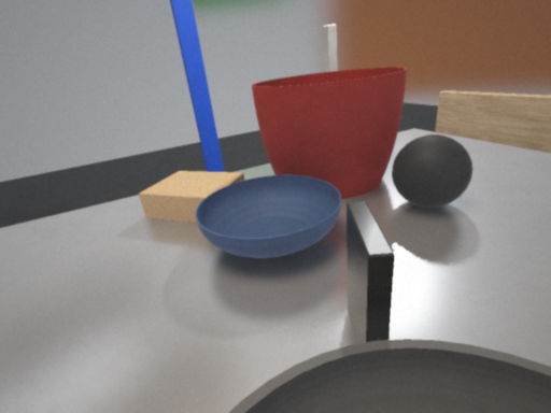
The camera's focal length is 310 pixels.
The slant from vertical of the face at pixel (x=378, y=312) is 0°.
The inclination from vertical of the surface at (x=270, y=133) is 7°.
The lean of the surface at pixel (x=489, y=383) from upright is 20°.
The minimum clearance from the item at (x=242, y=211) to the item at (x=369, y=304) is 4 cm.
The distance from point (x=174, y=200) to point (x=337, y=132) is 17 cm.
